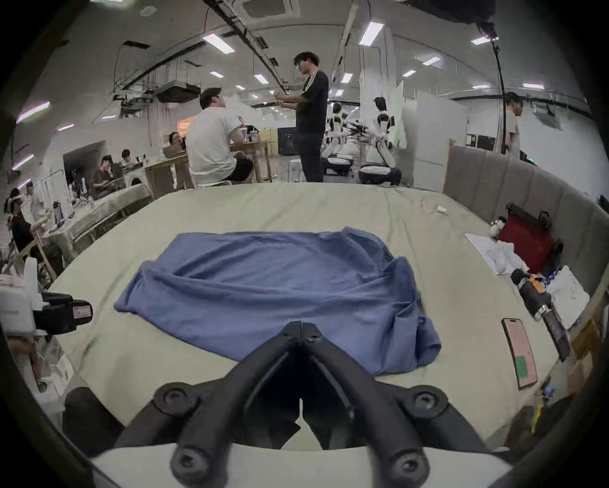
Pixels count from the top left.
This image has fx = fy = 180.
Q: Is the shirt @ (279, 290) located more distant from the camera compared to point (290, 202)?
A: No.
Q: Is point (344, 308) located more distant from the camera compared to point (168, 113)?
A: No.
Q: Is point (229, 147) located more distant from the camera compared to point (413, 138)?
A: No.
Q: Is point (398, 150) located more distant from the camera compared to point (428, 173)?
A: Yes.
